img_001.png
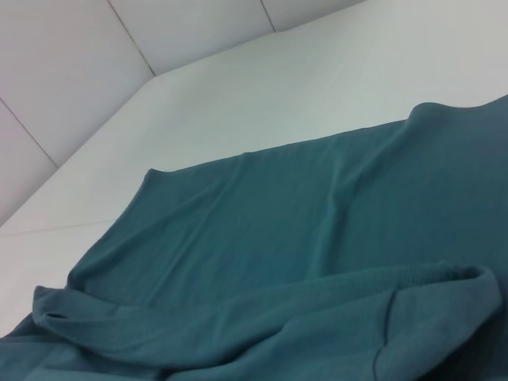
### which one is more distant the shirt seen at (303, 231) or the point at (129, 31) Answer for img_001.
That's the point at (129, 31).

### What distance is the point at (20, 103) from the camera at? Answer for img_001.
It's about 994 mm away.

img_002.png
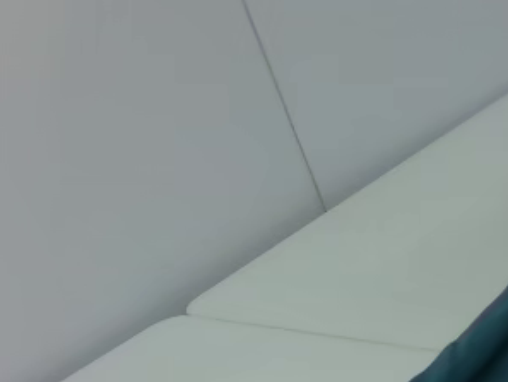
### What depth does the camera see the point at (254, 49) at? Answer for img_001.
I'd say 1045 mm.

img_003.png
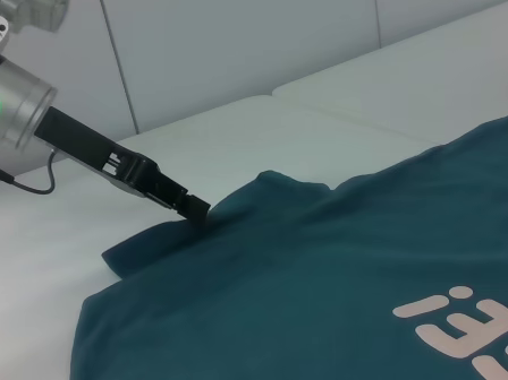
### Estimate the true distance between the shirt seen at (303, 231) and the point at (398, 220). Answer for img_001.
roughly 92 mm

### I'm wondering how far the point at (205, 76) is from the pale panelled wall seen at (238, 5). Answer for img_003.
Close to 101 mm.

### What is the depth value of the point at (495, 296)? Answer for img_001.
I'd estimate 305 mm.

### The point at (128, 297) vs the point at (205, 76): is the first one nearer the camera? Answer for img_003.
yes

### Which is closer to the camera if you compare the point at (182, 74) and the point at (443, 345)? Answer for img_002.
The point at (443, 345), by the look of it.

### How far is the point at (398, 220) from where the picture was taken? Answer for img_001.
It's roughly 406 mm from the lens.

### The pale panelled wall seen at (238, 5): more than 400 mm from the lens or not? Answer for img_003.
yes

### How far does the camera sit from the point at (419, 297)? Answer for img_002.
It's 760 mm away.

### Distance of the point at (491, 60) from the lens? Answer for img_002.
That's 1190 mm.

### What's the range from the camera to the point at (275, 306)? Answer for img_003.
447 mm.

